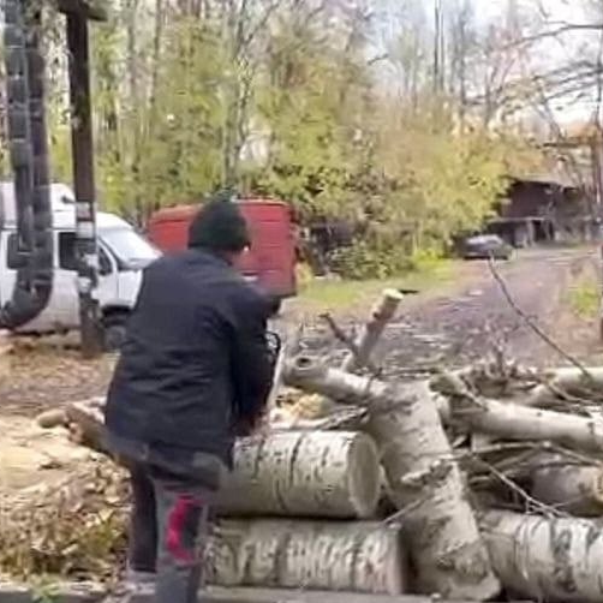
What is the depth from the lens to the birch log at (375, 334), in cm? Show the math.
Opposite edges: (396, 288), (351, 371)
Actual span across the line of sight ~ 39.7 cm
Span in the image = sqrt((396 - 351)**2 + (371 - 288)**2) = 94 px
Focal length ~ 1530 px
Depth = focal length * actual span / span in the image = 1530 * 39.7 / 94 = 646.2 cm
